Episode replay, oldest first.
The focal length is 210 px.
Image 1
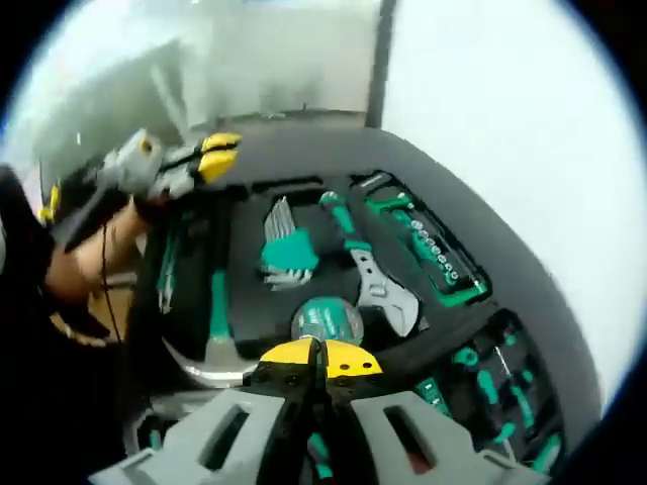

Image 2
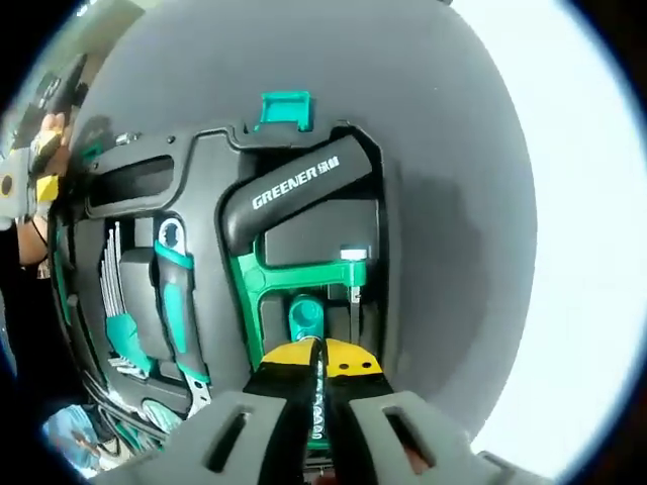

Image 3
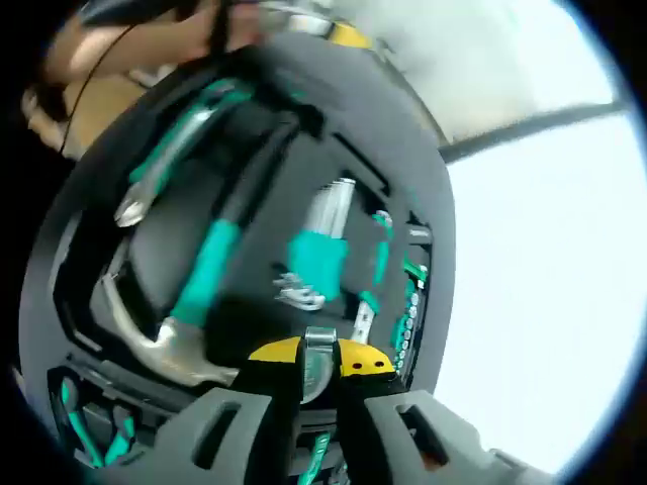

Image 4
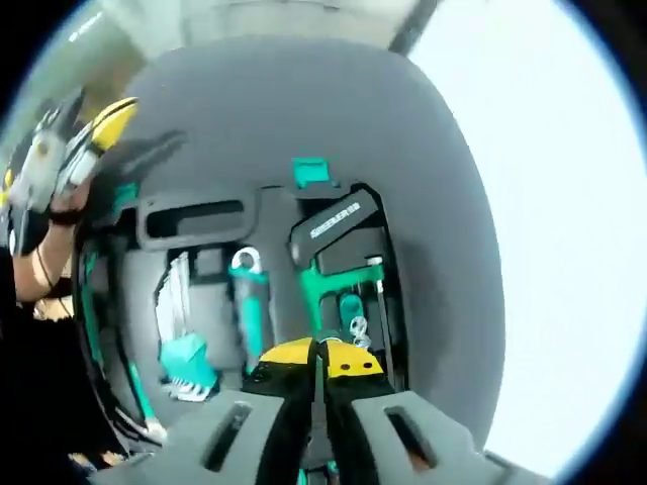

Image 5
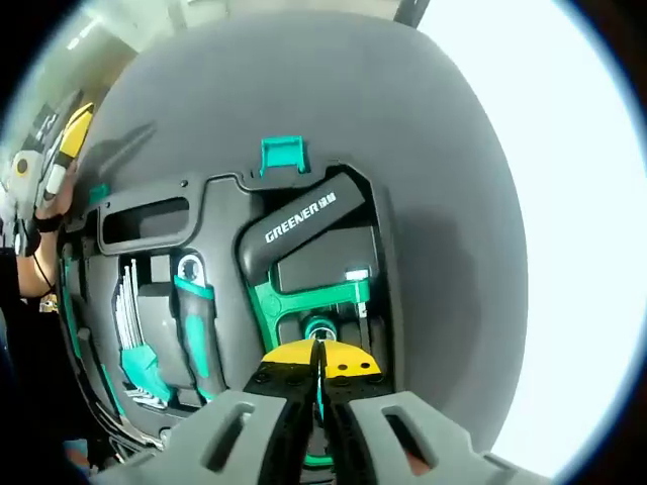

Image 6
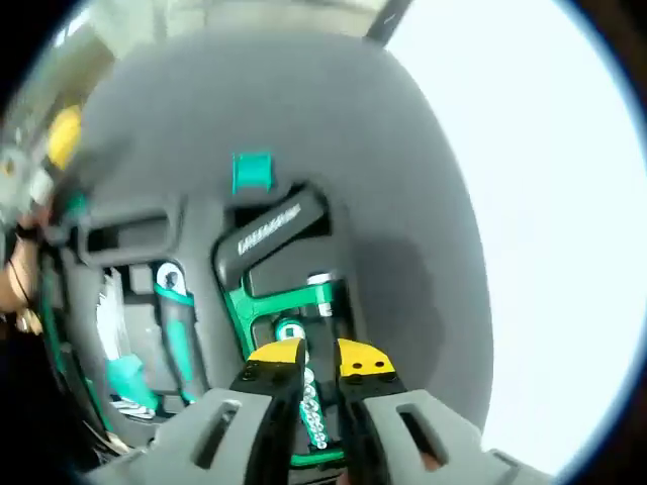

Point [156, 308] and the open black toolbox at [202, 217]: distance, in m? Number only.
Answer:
0.078
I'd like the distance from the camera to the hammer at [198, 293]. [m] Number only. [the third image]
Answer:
0.108
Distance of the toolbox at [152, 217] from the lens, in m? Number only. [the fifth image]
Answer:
0.129
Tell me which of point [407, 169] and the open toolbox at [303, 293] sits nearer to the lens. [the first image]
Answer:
open toolbox at [303, 293]
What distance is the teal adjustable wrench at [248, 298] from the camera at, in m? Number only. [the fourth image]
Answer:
0.155
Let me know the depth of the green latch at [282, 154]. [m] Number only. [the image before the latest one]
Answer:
0.168
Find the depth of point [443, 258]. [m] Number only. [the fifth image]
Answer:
0.168
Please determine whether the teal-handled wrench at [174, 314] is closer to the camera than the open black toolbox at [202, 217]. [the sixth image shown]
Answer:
Yes.
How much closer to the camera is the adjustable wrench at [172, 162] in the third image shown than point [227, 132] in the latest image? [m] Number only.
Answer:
0.085
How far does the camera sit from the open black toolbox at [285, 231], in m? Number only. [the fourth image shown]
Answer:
0.175
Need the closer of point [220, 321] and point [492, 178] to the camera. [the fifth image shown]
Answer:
point [220, 321]
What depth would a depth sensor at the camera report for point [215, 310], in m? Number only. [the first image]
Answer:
0.159
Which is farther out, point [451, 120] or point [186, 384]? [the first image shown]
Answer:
point [451, 120]
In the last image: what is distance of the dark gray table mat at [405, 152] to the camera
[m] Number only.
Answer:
0.249
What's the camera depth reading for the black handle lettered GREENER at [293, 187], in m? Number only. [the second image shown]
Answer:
0.111
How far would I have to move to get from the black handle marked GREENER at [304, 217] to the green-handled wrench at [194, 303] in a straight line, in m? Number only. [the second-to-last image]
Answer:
0.092
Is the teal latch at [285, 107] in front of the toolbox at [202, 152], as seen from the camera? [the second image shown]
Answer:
No.
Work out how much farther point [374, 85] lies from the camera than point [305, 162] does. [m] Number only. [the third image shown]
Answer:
0.230
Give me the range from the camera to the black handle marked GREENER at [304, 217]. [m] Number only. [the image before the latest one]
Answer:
0.133
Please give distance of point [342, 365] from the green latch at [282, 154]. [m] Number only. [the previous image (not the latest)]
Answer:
0.159
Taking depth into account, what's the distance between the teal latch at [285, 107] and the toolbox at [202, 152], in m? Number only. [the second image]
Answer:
0.071
